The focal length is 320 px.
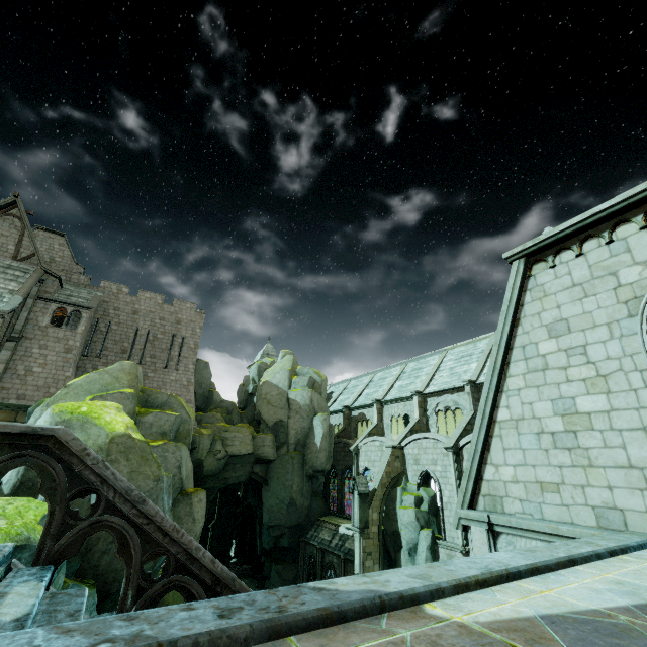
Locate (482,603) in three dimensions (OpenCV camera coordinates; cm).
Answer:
(125, 219, 254)

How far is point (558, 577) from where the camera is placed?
3213 mm

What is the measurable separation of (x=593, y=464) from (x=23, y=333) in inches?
1306

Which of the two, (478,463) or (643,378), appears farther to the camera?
(478,463)

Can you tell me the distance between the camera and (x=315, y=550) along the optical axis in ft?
93.8

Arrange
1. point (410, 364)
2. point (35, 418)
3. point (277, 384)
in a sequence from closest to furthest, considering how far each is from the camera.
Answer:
point (35, 418) < point (277, 384) < point (410, 364)

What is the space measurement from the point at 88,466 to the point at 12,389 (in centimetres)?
2714

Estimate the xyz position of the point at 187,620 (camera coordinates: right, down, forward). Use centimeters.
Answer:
(-80, 175, 191)

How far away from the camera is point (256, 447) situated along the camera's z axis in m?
31.7

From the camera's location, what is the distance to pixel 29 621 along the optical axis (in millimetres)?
2180

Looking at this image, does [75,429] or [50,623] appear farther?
[75,429]

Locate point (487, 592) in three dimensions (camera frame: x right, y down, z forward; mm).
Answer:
(1396, 2290, 2750)

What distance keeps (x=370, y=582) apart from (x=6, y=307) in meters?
28.7

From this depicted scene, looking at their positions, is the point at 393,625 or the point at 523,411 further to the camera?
the point at 523,411

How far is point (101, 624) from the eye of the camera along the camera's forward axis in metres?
1.83

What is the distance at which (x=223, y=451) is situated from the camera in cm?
2936

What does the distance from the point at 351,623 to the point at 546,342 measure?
287 inches

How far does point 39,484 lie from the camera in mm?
3492

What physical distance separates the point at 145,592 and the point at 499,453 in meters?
7.34

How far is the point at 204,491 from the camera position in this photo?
759 inches

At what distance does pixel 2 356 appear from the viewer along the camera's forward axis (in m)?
22.7

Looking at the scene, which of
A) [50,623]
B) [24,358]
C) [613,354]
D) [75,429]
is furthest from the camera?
[24,358]

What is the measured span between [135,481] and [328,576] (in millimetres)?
22897
